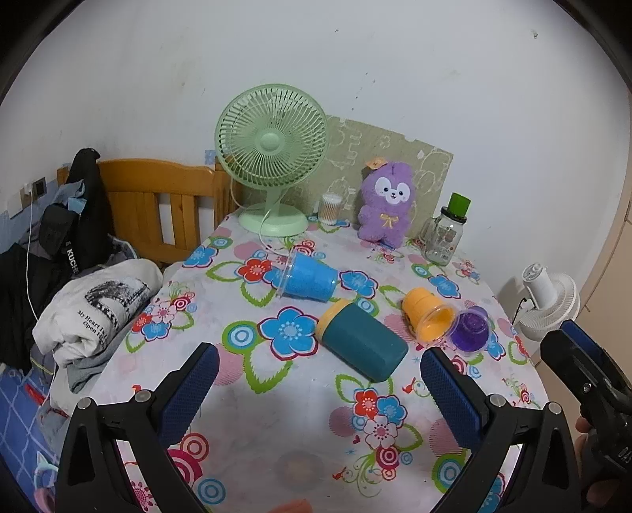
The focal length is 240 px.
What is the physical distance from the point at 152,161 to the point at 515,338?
41.85 inches

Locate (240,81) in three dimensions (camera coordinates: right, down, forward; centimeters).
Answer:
(-20.5, -51.1, 46.5)

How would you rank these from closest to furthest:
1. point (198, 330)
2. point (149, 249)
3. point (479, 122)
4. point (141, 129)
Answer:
point (198, 330), point (479, 122), point (141, 129), point (149, 249)

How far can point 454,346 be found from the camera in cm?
34.9

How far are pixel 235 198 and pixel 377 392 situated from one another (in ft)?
1.911

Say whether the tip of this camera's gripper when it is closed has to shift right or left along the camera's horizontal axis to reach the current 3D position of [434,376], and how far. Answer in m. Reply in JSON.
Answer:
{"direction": "right", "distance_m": 0.053}

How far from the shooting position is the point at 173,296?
12.85 inches

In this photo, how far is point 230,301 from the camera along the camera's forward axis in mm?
349

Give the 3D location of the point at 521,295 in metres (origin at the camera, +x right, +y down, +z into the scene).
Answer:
(0.885, 0.091, 0.777)

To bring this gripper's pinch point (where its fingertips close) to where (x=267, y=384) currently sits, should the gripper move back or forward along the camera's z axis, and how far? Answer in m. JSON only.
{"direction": "forward", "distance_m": 0.123}

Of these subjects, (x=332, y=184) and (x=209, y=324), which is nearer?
(x=209, y=324)

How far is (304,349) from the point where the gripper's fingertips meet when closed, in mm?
187

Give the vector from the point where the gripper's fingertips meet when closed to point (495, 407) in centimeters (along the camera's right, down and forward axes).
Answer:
(6.1, 1.0, -7.4)

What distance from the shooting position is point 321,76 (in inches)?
18.12

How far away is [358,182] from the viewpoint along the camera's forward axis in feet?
2.037

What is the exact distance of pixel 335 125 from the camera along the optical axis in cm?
53.9

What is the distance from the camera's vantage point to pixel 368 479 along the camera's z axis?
17.5cm

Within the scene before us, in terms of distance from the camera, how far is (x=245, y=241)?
0.495 meters

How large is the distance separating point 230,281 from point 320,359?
198 mm

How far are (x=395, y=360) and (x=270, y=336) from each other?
0.537ft

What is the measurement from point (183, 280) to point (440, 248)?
569 mm

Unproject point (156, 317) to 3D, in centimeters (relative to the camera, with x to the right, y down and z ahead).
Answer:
(-23.0, 6.2, 28.8)

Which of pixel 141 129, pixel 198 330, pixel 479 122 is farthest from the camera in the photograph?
pixel 141 129

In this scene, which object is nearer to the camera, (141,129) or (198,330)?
(198,330)

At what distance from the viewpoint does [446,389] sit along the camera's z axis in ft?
0.264

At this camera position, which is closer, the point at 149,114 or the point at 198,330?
the point at 198,330

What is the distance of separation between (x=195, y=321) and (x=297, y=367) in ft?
0.507
